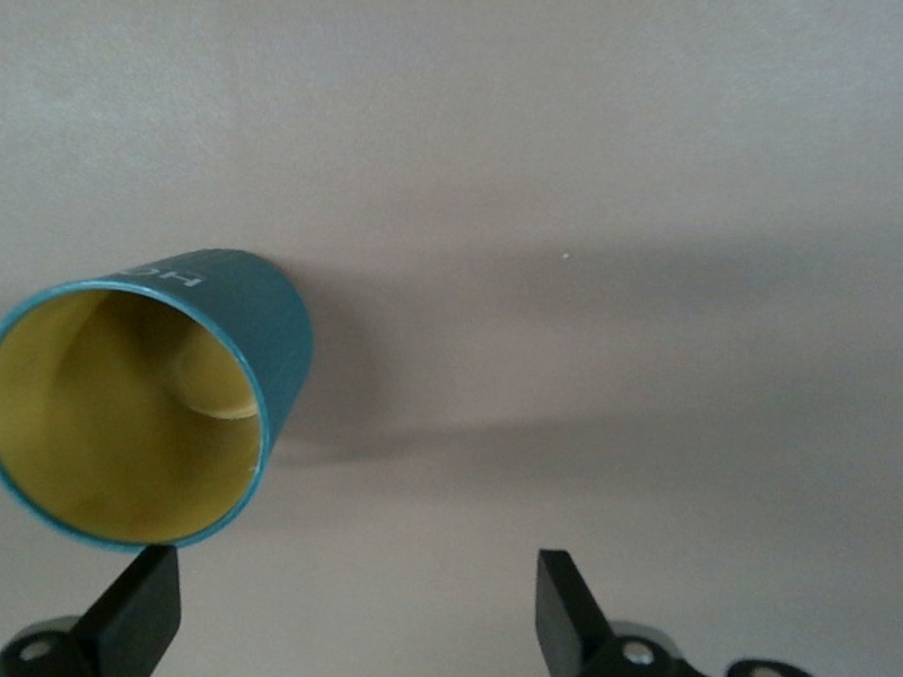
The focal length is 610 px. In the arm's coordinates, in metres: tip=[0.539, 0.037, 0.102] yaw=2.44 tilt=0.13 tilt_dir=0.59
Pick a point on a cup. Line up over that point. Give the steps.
Cup: at (132, 397)
Where the gripper would land: (385, 417)
Offset right in the picture ≈ -0.100 m
Offset up in the picture ≈ 0.018 m
Picture right, in the arm's axes = (cos(yaw), sin(yaw)) = (cos(2.44), sin(2.44)) = (-0.764, 0.645)
Picture up, in the arm's axes = (-sin(yaw), cos(yaw)) = (-0.645, -0.764)
Move = offset right × picture right + offset up × picture up = -0.100 × (-0.764, 0.645) + 0.018 × (-0.645, -0.764) = (0.065, -0.078) m
Target = tip + move = (0.539, 0.037) + (0.065, -0.078) = (0.604, -0.041) m
Distance to move = √(0.065² + (-0.078)²) = 0.102 m
Lined up already (within 0.02 m)? 0.102 ≥ 0.02, so no
